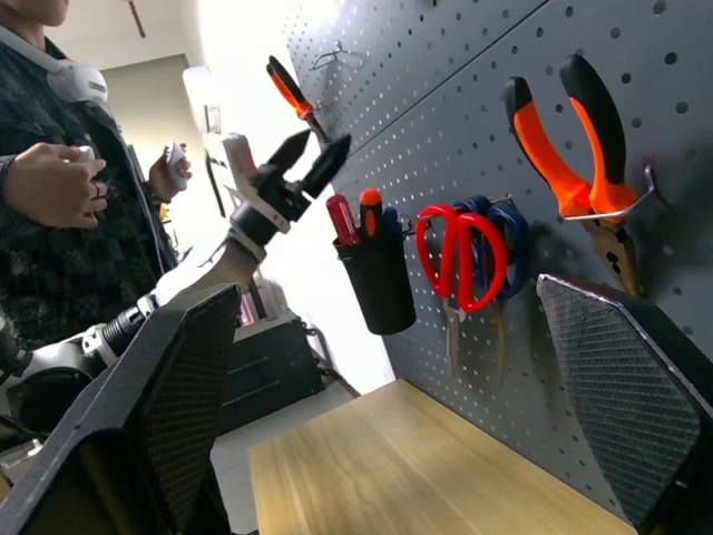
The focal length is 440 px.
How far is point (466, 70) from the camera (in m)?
0.36
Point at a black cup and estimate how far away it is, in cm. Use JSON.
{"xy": [380, 285], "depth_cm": 47.5}
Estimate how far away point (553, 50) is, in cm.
27.7
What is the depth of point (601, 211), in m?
0.23
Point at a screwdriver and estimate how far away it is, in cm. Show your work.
Pixel: (342, 219)
Edges: (334, 195), (351, 244)
Span in pixels = sqrt((351 - 334)^2 + (244 - 195)^2) = 52 px
Actual span ≈ 5.4 cm
Distance = focal length * actual span / span in pixels = 440 * 5.4 / 52 = 45.7 cm
